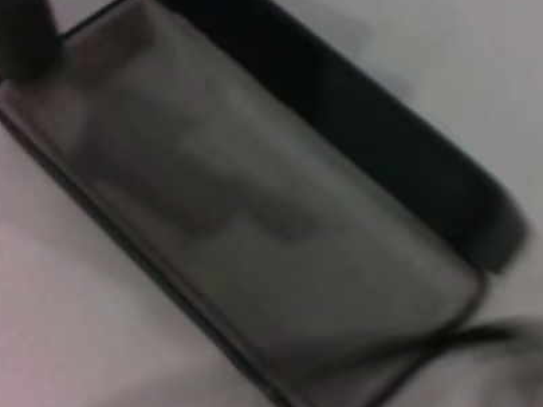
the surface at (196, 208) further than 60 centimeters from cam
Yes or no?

No

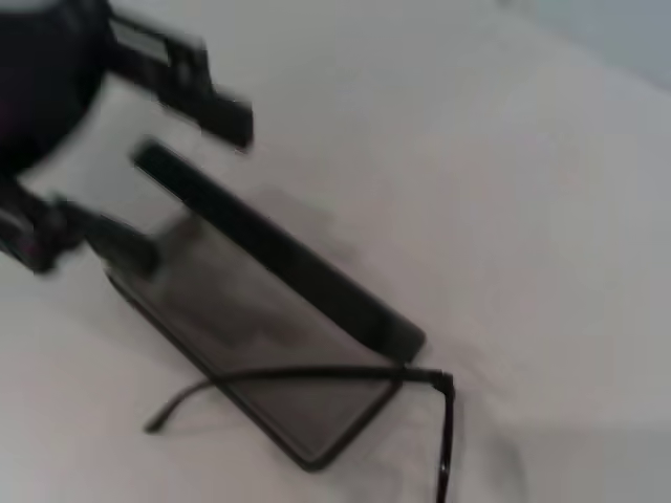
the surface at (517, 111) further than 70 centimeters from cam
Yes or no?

No

